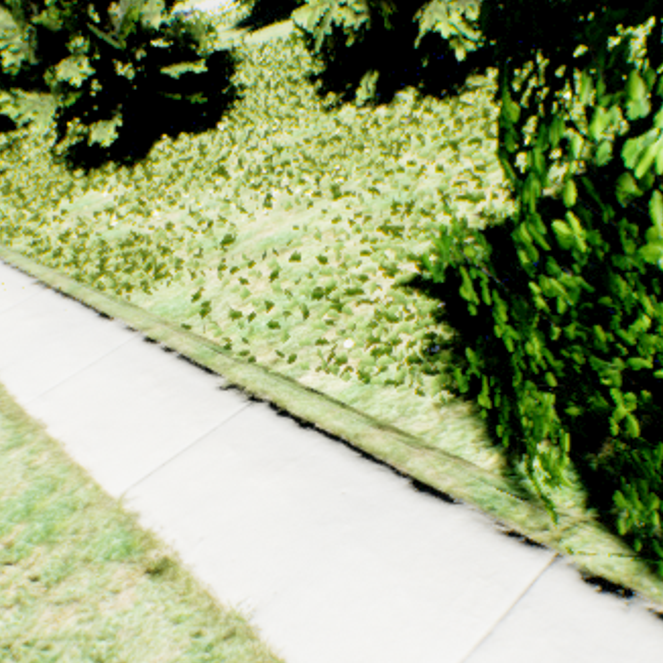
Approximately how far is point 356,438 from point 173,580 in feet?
4.35

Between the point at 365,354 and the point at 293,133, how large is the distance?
662cm

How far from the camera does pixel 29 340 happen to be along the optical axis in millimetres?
6116

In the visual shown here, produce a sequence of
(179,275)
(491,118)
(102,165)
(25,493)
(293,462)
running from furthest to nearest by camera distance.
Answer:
(102,165)
(491,118)
(179,275)
(25,493)
(293,462)

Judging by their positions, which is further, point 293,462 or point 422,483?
point 293,462

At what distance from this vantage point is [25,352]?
19.4 feet

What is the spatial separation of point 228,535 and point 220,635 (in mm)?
619

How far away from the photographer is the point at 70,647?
2929 millimetres

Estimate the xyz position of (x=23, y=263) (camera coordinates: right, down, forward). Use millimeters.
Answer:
(-3948, -845, 8123)

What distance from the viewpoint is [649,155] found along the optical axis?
1.66 m

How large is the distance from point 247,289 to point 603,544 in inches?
154

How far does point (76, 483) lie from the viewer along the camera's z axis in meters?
4.04

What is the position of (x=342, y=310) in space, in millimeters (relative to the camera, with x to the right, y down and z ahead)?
(69, -143, 5320)

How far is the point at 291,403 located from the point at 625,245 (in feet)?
8.90

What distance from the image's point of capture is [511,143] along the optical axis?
6.98ft

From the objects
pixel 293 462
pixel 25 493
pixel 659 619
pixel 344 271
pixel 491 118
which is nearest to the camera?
pixel 659 619

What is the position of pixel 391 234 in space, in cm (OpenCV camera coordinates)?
(54, -87, 639)

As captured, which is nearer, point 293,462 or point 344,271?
point 293,462

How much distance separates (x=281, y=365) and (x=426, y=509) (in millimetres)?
1954

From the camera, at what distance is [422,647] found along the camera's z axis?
261cm

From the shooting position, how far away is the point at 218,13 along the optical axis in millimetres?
31815

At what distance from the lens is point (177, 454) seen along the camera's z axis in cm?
407
